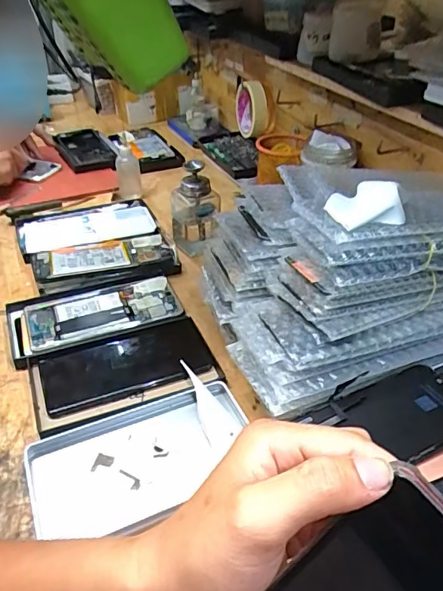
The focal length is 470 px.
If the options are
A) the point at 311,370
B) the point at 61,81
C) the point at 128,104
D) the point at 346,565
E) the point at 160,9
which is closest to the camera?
the point at 346,565

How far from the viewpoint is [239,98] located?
2.761 ft

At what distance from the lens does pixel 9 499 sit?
1.185 ft

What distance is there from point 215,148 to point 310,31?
0.31 metres

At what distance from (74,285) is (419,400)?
0.39 m

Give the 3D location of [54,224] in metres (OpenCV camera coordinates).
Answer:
(-0.233, -0.099, 0.657)

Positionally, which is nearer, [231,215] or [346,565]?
[346,565]

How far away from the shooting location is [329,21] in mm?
548

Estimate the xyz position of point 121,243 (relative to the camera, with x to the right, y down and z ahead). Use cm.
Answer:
(-13.1, -6.8, 61.9)

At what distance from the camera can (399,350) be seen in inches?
15.42

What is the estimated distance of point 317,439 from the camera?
222 mm

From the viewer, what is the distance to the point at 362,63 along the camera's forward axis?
0.54 meters

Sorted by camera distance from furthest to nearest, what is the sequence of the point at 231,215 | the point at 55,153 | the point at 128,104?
the point at 128,104, the point at 55,153, the point at 231,215

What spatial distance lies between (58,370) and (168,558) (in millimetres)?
289

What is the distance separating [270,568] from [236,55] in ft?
2.83

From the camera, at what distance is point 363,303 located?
0.37 m

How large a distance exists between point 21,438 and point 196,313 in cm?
23.0

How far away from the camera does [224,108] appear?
0.98m

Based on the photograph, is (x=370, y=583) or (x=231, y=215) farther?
(x=231, y=215)

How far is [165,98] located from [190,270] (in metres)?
0.59

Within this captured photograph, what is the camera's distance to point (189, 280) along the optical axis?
600 mm

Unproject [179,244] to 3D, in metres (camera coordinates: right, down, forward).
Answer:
(-0.059, -0.072, 0.665)

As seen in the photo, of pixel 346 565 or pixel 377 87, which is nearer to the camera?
pixel 346 565
